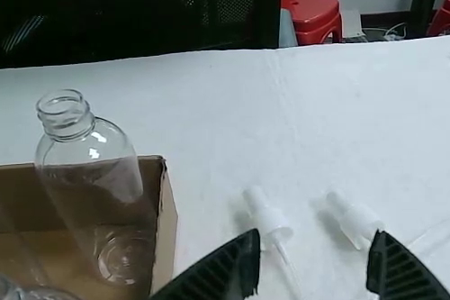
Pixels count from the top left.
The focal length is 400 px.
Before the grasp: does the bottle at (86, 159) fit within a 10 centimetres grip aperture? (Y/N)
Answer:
Y
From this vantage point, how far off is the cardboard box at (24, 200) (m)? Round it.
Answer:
Depth: 0.25 metres.
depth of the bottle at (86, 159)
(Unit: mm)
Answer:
Somewhere near 182 millimetres.
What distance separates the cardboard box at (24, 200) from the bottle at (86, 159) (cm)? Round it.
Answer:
It's about 10 centimetres.
